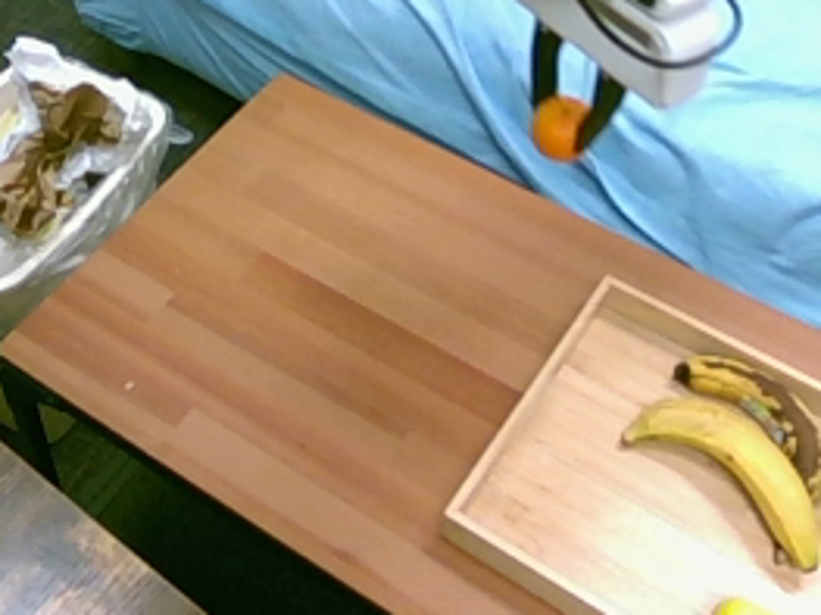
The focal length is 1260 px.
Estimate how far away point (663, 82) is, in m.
0.897
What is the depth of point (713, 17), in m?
0.883
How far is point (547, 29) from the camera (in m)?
1.001
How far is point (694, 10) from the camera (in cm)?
87.6
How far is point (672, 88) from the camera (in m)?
0.896
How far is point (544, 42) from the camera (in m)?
1.010
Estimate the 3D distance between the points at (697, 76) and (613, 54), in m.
0.063
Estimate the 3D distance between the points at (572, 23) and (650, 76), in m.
0.081
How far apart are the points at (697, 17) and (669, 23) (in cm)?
2.5
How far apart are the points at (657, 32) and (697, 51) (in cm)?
3.2
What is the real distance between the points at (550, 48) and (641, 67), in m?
0.105
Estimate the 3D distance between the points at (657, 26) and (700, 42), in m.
0.036
